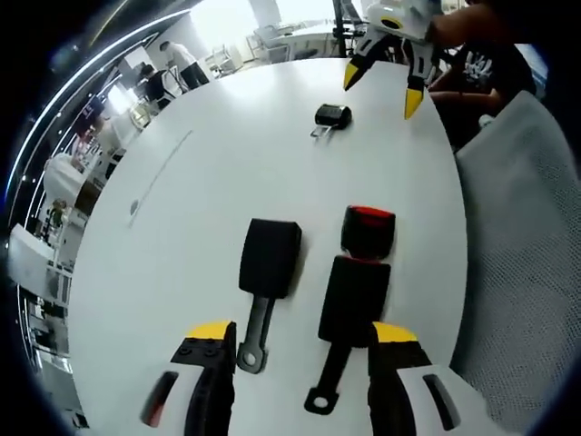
- the depth at the surface at [229, 102]? Give it in centimetres. Answer in JSON.
- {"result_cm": 40.9}
- The surface at [140, 183] is less than 80 cm from camera, true? Answer in JSON.
- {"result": true}
- Need to know if the surface at [169, 314] is further from the camera than the surface at [437, 339]. Answer in JSON.
- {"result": true}
- Which sits further from the lens, the surface at [428, 294] or the surface at [396, 337]? Answer in JSON.
- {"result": "surface at [428, 294]"}
- Please tell me the depth of the surface at [204, 350] as seen from the camera. Give it in centimetres. Answer in JSON.
- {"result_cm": 6.8}
- how far is it the surface at [428, 294] to the surface at [169, 314]
Give it in centimetres. Answer in JSON.
- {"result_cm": 31.3}
